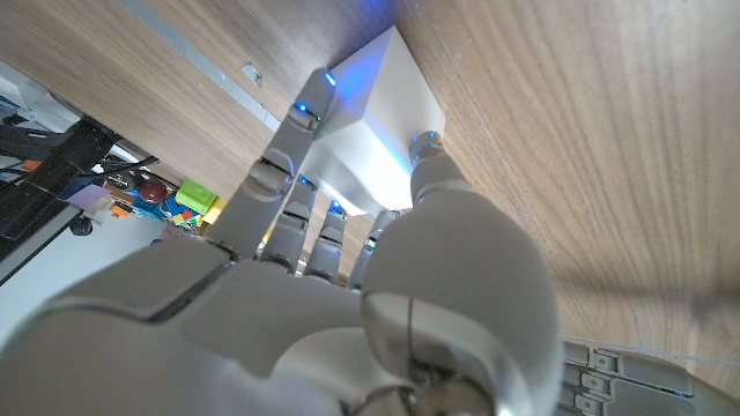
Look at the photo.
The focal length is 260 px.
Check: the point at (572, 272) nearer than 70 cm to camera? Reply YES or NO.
YES

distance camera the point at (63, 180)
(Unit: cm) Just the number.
35.6

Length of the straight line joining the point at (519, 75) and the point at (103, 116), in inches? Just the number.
18.0

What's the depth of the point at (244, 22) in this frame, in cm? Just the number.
16.3

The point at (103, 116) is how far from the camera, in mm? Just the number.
324

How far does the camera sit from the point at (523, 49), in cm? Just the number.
12.8

